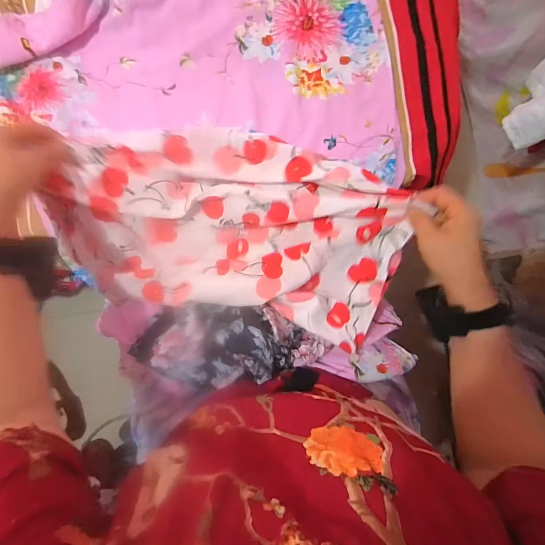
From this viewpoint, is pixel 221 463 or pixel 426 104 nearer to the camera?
pixel 221 463

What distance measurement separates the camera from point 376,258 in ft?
1.435

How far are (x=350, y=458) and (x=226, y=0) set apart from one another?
0.589 metres

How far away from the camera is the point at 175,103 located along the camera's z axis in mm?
494

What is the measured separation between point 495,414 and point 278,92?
0.479m

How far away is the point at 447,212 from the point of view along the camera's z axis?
15.06 inches

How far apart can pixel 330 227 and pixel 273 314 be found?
0.135 metres

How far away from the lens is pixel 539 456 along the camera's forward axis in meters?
0.327

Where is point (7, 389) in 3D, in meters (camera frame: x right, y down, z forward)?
(-0.236, 0.105, 0.289)

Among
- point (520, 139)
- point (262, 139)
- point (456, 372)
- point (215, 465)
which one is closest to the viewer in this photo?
point (215, 465)

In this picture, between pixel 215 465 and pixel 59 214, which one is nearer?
pixel 215 465

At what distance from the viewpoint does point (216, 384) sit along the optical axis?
423mm

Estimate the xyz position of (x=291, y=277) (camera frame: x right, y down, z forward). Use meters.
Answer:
(0.024, 0.007, 0.430)

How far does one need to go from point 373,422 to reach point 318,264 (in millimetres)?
197

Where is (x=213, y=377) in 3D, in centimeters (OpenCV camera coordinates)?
(-7.5, 13.3, 41.8)

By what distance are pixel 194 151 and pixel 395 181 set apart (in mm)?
285

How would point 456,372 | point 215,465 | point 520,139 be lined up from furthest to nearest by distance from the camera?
point 520,139, point 456,372, point 215,465

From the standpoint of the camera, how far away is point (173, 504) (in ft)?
0.835

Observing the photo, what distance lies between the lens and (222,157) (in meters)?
0.445

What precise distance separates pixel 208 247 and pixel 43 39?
0.382 m

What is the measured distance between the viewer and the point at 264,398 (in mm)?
372

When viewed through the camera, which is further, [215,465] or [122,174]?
[122,174]

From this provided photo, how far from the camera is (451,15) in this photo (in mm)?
512
